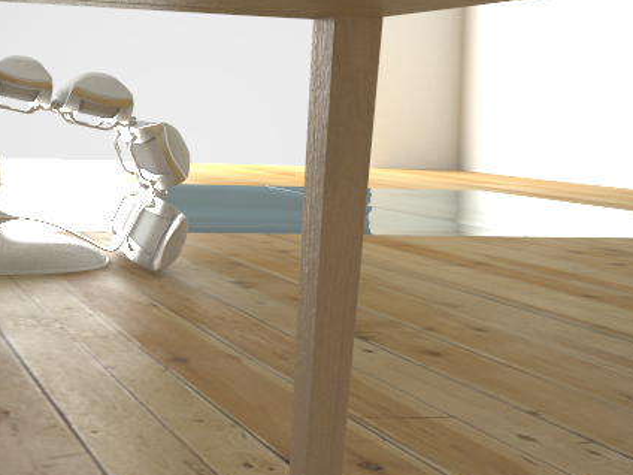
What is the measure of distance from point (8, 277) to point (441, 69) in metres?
7.11

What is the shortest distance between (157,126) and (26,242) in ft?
1.20

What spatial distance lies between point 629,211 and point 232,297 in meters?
3.35

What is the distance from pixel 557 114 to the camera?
8.20 m

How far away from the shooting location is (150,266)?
2.56 meters

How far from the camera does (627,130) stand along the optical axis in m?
7.51

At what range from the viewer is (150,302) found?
2.23 meters

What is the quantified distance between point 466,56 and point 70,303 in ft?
24.3

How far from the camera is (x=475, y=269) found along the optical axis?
2985 millimetres

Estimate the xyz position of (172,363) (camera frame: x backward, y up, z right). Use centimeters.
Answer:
(-170, -16, -18)

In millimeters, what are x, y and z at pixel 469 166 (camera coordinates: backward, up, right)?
(-9280, 496, 1049)

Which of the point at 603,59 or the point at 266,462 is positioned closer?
the point at 266,462

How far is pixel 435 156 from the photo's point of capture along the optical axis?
9.37 meters

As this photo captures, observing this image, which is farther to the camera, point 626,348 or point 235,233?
point 235,233

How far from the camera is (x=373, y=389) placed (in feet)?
5.29

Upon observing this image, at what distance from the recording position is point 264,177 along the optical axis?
7.14m

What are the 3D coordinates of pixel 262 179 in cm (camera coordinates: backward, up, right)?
(-678, 29, -28)

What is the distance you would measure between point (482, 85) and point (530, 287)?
652 cm

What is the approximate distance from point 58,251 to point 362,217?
1.80 m

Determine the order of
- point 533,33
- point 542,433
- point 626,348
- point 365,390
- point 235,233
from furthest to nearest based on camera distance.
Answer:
point 533,33 > point 235,233 > point 626,348 > point 365,390 > point 542,433

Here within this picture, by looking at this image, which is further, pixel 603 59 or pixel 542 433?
pixel 603 59

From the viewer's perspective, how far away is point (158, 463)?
1221 mm

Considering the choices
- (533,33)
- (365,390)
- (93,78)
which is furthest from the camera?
(533,33)
